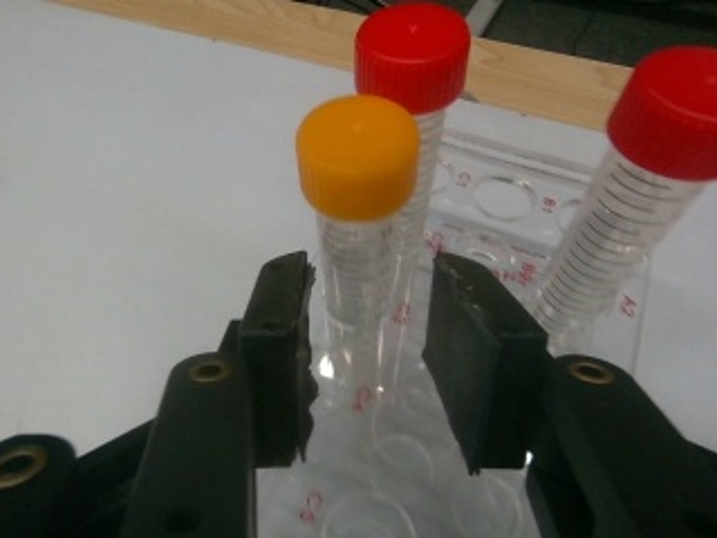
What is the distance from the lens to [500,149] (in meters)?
0.255

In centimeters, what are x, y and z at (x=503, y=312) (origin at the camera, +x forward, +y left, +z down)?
(8.0, -2.3, 0.7)

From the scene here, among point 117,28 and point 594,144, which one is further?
point 117,28

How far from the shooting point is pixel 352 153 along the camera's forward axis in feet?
0.254

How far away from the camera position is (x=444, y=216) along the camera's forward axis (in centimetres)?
14.5

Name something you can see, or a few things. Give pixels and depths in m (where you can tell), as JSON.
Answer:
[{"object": "clear rack", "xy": [529, 236]}, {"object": "orange-capped tube", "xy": [357, 225], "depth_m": 0.085}]

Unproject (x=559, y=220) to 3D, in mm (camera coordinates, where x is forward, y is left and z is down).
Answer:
(141, -56, -14)

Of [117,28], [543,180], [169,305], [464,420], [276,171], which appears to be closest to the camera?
[464,420]

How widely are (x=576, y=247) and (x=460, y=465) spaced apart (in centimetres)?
8.8

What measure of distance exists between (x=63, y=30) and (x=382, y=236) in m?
0.353

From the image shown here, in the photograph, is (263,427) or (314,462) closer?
(263,427)

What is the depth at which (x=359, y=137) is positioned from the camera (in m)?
0.079

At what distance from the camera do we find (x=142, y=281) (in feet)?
0.679

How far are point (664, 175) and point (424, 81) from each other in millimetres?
41

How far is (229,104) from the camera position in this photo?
0.907 feet

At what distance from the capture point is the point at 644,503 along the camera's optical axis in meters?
0.051

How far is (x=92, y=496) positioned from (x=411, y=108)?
3.08 inches

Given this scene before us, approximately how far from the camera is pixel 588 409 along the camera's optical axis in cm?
6.5
